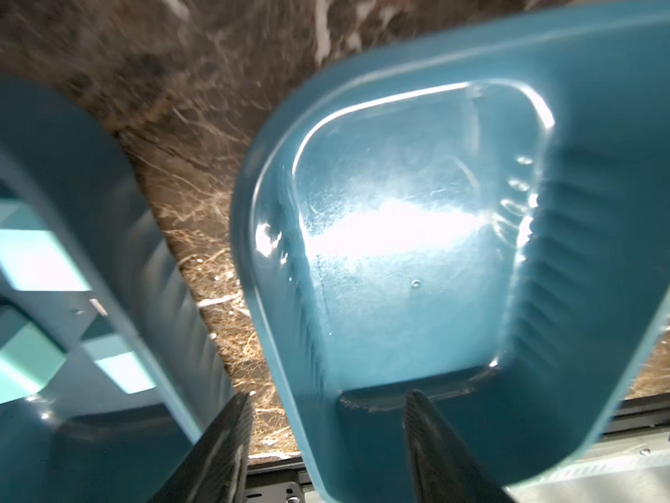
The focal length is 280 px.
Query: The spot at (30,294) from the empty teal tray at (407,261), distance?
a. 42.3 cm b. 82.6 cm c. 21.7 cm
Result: c
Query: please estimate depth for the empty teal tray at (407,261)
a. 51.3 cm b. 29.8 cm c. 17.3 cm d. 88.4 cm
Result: c
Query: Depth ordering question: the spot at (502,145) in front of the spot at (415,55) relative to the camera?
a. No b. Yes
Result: a
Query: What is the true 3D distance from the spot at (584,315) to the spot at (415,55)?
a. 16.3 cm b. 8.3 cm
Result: a
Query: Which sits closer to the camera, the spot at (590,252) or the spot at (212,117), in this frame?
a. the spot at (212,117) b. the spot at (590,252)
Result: a
